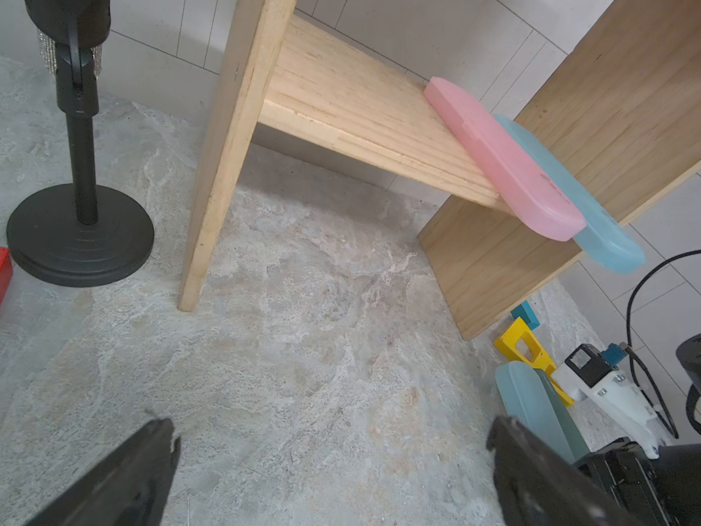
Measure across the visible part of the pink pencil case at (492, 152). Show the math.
Actual size: about 20.6 cm
Endpoints: (429, 83), (570, 238)
Size in the image = sqrt((570 - 429)^2 + (238 - 83)^2) = 210 px
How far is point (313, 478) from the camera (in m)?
0.273
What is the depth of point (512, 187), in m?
0.282
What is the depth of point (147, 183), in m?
0.385
